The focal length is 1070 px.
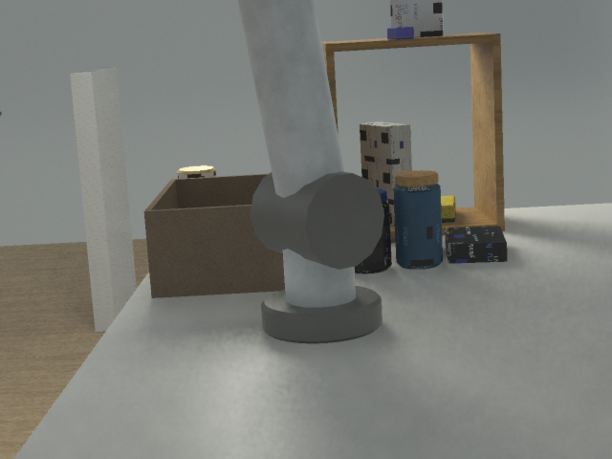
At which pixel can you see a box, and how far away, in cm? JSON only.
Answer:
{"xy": [475, 245], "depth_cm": 154.2}

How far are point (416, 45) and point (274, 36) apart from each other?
1.928 feet

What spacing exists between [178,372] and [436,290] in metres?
0.419

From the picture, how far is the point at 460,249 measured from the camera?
154.6 cm

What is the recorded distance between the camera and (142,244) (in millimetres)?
6233

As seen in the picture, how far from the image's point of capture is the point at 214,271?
1444 mm

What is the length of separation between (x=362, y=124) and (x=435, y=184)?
33.8 cm

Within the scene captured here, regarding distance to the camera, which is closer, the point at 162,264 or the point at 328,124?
the point at 328,124

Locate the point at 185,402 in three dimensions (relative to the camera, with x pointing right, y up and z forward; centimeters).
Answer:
(-11.7, -16.8, 104.0)

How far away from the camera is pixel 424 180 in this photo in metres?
1.500

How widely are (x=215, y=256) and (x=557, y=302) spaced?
1.485 ft

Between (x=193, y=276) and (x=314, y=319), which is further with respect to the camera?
(x=193, y=276)

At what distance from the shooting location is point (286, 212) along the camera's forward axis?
1200mm

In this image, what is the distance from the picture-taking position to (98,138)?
4.311 meters

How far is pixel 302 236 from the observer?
3.865 ft

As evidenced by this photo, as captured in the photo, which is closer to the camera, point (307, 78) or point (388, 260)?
point (307, 78)

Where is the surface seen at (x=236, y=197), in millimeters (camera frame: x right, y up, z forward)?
(-112, 52, 1721)

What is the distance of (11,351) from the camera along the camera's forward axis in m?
4.249

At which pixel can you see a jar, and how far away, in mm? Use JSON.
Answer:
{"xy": [418, 219], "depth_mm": 1508}
